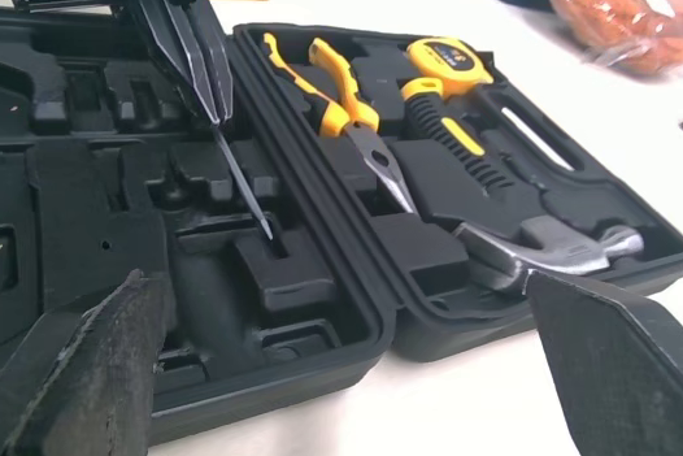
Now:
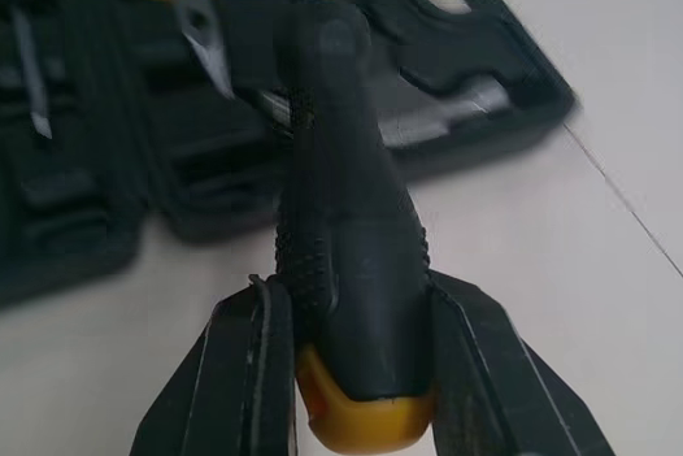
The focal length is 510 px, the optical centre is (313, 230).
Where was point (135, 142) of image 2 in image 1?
[360, 257]
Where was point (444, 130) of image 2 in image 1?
[606, 263]
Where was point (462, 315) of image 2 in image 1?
on the gripper
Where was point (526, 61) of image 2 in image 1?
[643, 215]
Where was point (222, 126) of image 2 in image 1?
[429, 249]
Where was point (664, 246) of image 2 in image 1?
out of view
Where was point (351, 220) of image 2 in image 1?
moved
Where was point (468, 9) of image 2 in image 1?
[582, 171]
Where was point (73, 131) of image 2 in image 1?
[298, 243]
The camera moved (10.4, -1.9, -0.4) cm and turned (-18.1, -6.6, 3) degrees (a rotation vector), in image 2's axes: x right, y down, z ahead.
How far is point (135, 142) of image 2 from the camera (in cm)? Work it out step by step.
Match in image 1: (360, 257)
Lens distortion: small
With the camera's turn undone = (360, 257) rotated by (18.1, 6.6, -3) degrees = (420, 87)
Parallax in x = 420 - 135 = 285 px
Pixels from centre = 420 - 313 = 107 px
Depth = (focal length * move right - pixels from centre * move ahead) / parallax = (510 * 10.4 - 107 * (-0.4)) / 285 = (5304 - (-42.8)) / 285 = 5346.8 / 285 = 18.8 cm
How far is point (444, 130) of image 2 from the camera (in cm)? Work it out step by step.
Match in image 1: (606, 263)
Lens distortion: small
With the camera's turn undone = (606, 263) rotated by (18.1, 6.6, -3) degrees = (700, 76)
Parallax in x = 700 - 444 = 256 px
Pixels from centre = 700 - 313 = 387 px
Depth = (focal length * move right - pixels from centre * move ahead) / parallax = (510 * 10.4 - 387 * (-0.4)) / 256 = (5304 - (-154.8)) / 256 = 5458.8 / 256 = 21.3 cm
